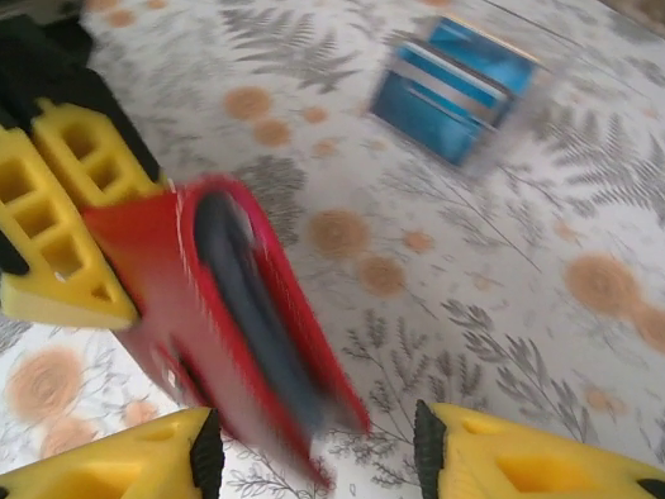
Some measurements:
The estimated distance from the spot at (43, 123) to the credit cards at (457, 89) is 282 mm.
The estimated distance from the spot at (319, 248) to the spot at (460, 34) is 193 mm.
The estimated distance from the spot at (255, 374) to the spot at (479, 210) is 275 mm.
